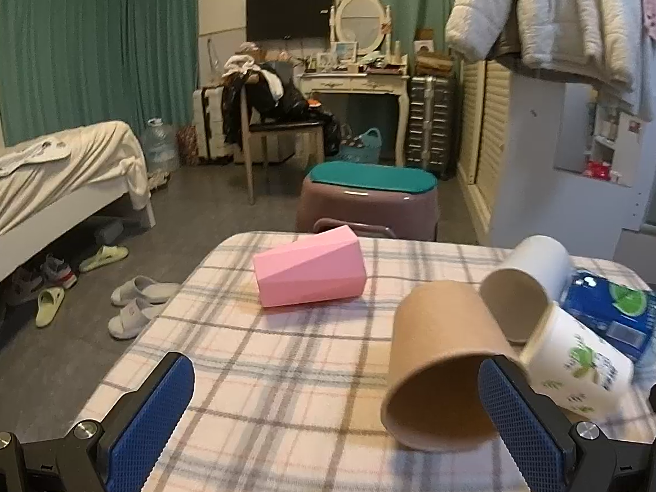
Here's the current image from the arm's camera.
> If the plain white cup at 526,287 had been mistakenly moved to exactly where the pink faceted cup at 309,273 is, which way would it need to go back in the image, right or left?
right
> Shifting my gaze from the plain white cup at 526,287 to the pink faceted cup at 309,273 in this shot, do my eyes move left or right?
left
